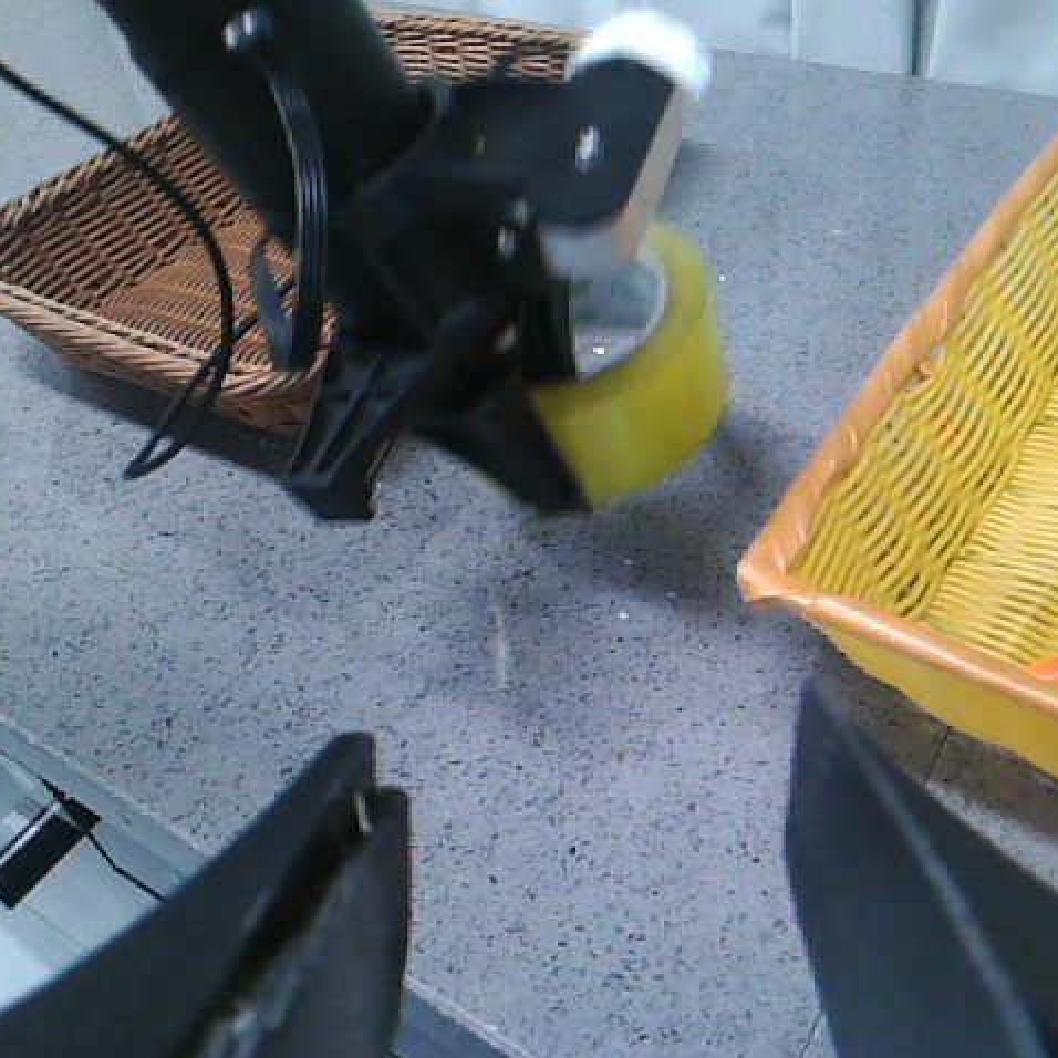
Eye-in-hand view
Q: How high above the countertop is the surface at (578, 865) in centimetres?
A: 0.0 cm
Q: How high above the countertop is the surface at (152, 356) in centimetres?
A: 6.5 cm
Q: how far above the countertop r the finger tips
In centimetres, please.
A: 21.0 cm
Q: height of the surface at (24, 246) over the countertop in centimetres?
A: 5.2 cm
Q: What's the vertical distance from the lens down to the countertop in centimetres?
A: 31.3 cm
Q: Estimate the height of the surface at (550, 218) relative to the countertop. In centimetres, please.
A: 18.3 cm
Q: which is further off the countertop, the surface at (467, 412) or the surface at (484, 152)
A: The surface at (484, 152)
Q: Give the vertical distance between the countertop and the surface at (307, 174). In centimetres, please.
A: 19.2 cm
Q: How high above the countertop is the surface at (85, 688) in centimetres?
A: 0.0 cm
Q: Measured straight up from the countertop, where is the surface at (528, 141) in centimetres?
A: 19.2 cm
